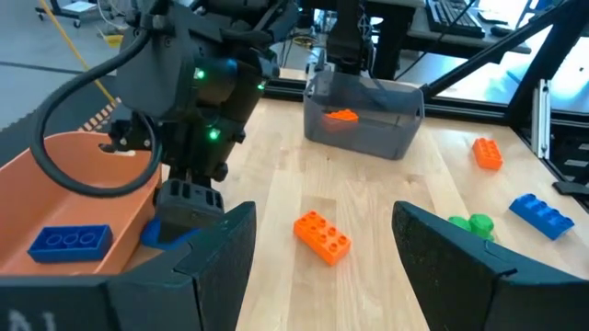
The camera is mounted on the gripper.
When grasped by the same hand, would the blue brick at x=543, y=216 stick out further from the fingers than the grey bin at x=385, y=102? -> no
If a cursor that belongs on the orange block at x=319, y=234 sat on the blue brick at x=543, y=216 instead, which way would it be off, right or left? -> right
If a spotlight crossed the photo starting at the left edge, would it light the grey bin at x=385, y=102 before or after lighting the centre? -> after
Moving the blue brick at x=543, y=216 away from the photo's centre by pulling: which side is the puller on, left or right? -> right
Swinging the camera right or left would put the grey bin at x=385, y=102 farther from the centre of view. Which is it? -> left
